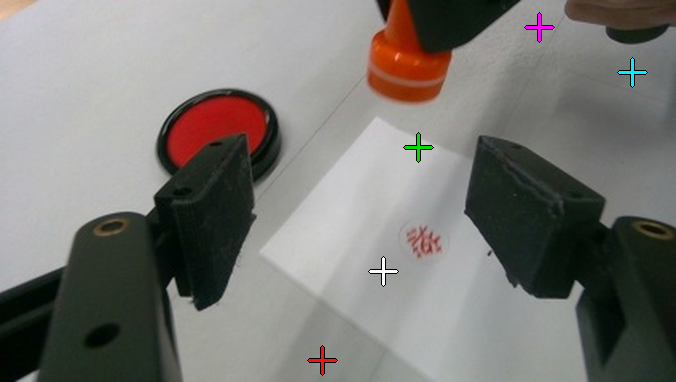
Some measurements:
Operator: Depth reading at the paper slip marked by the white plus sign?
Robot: 0.160 m
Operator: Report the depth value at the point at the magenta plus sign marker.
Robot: 0.249 m
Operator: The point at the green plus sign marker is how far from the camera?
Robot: 0.196 m
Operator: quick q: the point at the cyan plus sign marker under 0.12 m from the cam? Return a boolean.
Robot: False
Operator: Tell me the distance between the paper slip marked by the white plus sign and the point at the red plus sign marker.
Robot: 0.046 m
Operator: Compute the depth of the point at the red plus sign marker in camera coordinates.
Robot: 0.142 m
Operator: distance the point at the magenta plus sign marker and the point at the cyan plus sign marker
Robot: 0.066 m
